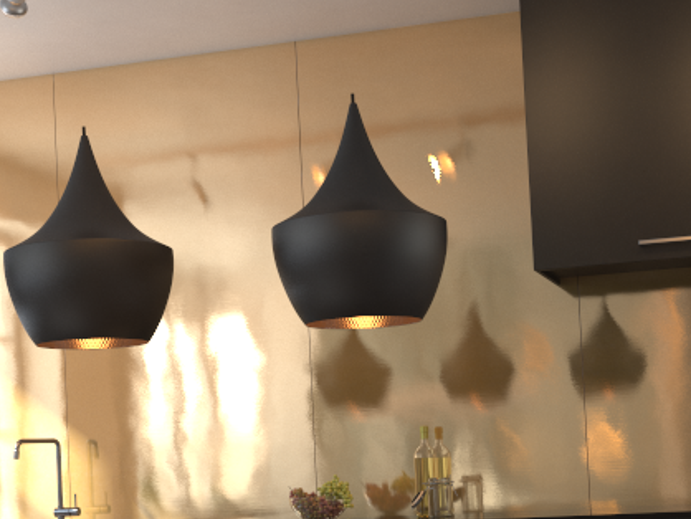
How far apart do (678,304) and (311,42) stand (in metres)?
1.79

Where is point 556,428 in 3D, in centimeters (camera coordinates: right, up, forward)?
(79, -63, 543)

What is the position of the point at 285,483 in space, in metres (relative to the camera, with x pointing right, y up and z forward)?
(-0.24, -0.88, 5.73)

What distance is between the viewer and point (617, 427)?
5.37 metres

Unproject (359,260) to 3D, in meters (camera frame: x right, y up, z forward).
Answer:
(0.03, 0.00, 3.25)

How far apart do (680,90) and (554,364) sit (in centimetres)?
113

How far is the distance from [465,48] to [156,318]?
252 centimetres

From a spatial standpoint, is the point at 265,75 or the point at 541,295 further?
the point at 265,75

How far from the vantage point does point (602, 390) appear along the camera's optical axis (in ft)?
17.7

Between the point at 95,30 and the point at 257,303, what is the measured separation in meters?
1.21

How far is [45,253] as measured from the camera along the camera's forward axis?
346 cm

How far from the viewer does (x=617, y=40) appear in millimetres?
5069

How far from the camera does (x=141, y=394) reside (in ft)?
19.6

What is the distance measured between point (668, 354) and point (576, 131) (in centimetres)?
92

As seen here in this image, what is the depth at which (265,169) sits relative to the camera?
5.92 meters

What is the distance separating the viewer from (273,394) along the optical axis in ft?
19.0

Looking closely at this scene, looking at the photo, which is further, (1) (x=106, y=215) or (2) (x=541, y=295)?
(2) (x=541, y=295)

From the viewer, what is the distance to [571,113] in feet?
16.7

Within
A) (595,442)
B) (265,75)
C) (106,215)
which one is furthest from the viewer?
(265,75)

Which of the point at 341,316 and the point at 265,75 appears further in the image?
the point at 265,75

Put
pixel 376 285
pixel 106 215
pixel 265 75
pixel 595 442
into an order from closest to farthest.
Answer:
pixel 376 285 → pixel 106 215 → pixel 595 442 → pixel 265 75

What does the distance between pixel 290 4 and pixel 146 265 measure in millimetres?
2204

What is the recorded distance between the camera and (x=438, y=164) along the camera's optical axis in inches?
225
